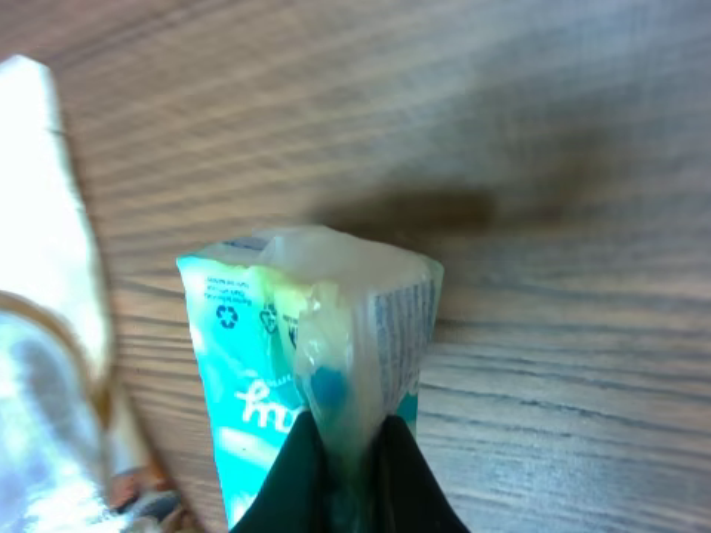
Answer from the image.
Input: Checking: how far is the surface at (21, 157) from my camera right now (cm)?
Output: about 17 cm
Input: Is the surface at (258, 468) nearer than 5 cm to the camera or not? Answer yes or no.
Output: no
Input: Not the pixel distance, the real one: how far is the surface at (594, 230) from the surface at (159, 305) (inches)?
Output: about 6 in
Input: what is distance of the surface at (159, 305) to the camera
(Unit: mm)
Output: about 176 mm
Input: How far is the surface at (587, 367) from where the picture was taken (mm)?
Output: about 130 mm
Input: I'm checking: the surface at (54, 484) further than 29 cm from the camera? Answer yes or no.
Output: no
